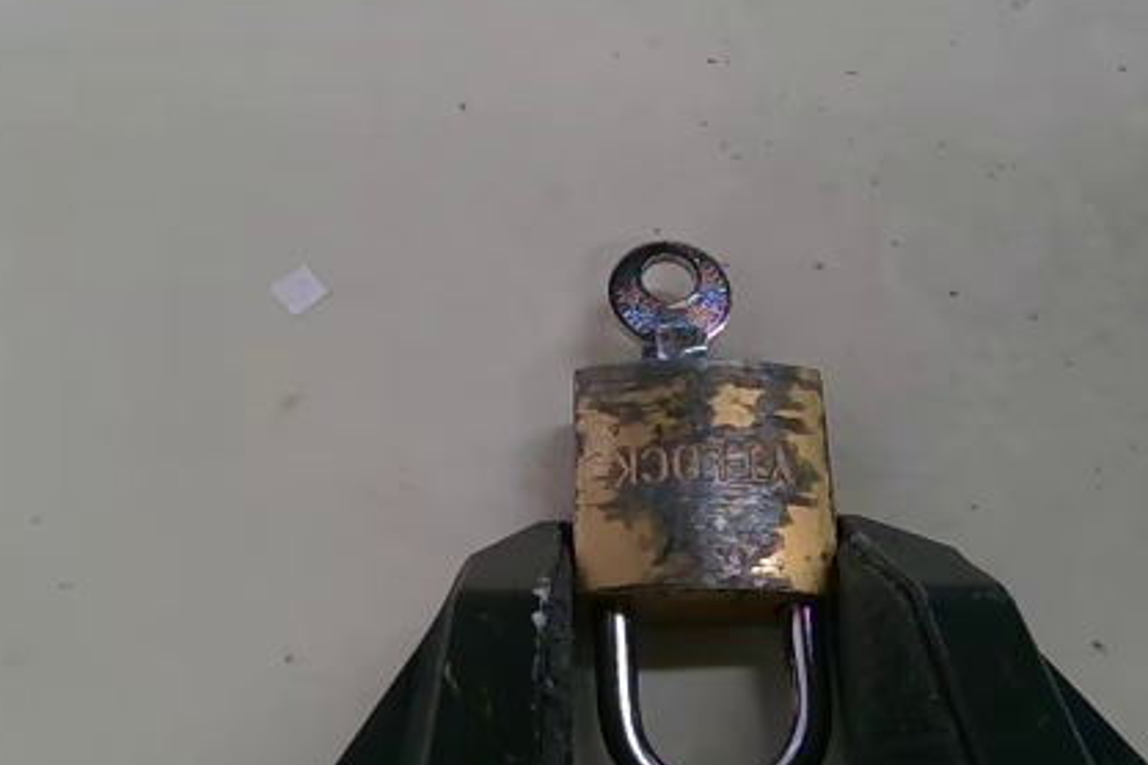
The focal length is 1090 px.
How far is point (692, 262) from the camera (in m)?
0.119
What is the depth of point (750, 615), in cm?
10.0
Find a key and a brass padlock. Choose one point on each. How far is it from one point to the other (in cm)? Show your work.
Key: pixel (667, 301), depth ~ 11.6 cm
Brass padlock: pixel (703, 480), depth ~ 10.1 cm
Gap across the image ~ 1.9 cm
Depth gap = 11.6 - 10.1 = 1.5 cm
Total distance = sqrt(gap across the image**2 + depth gap**2) = sqrt(1.9**2 + 1.5**2) = 2.4 cm
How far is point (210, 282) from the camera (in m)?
0.121
